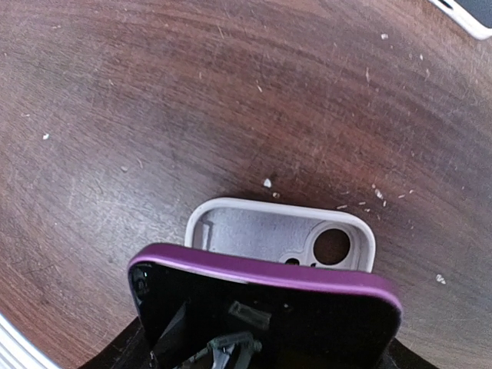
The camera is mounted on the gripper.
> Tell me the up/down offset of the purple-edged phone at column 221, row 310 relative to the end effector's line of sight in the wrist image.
0.033 m up.
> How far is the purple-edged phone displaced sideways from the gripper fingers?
0.009 m to the left.
